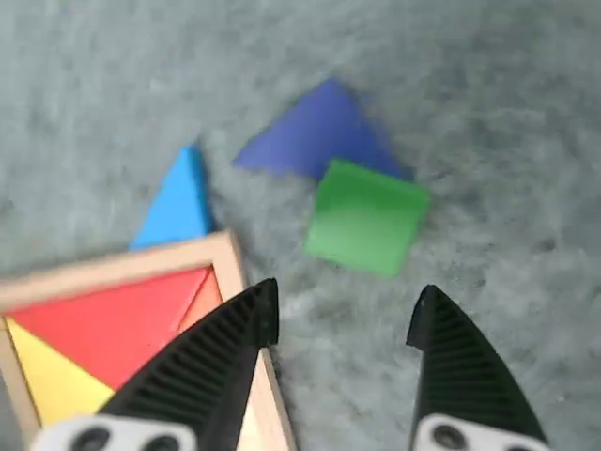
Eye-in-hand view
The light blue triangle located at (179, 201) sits 16.5 centimetres from the camera.
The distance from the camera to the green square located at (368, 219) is 14.8 centimetres.
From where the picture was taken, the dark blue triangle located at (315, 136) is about 15.3 centimetres away.
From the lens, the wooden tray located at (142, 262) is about 16.9 centimetres away.
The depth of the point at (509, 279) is 15.6 centimetres.
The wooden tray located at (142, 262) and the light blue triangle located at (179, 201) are 2.9 centimetres apart.
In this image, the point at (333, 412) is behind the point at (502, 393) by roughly 9.0 centimetres.
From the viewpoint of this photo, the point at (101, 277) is 17.4 centimetres away.
